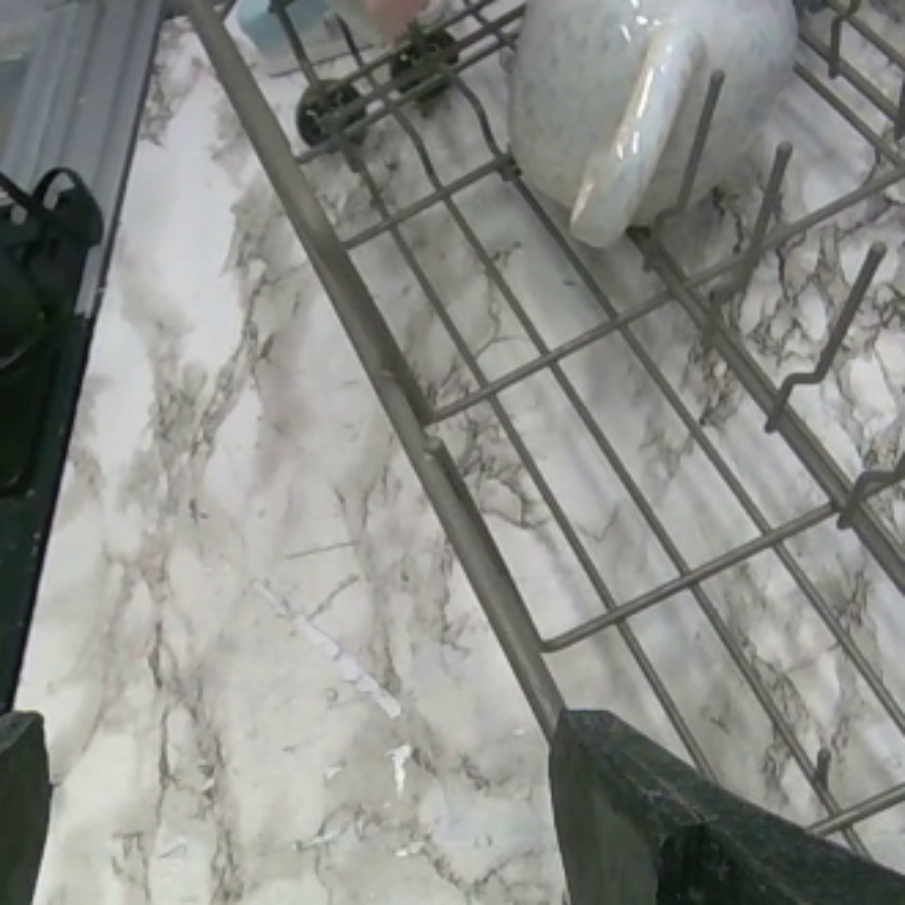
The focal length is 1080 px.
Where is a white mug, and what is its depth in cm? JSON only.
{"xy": [634, 17], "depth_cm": 34.7}
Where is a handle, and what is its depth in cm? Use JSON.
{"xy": [615, 179], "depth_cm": 35.3}
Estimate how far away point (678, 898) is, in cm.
9.6
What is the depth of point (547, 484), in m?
0.422
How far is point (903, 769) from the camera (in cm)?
33.3
